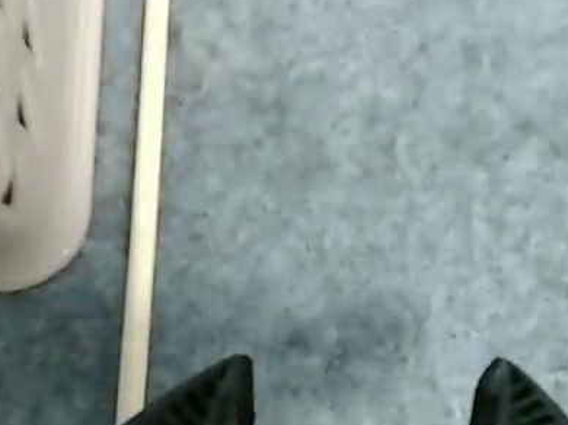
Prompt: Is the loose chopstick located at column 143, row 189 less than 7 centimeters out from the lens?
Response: no

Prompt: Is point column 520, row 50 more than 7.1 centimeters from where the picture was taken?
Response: yes

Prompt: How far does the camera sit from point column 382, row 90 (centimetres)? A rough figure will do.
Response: about 16 centimeters

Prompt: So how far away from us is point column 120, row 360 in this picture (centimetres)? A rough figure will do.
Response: about 14 centimeters

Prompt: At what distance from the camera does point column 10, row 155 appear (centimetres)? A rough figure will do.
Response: about 12 centimeters

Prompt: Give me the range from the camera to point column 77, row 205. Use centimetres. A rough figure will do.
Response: about 15 centimeters

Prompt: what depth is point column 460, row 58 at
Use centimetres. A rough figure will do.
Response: about 16 centimeters

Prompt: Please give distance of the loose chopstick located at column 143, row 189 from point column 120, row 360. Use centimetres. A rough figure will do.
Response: about 4 centimeters

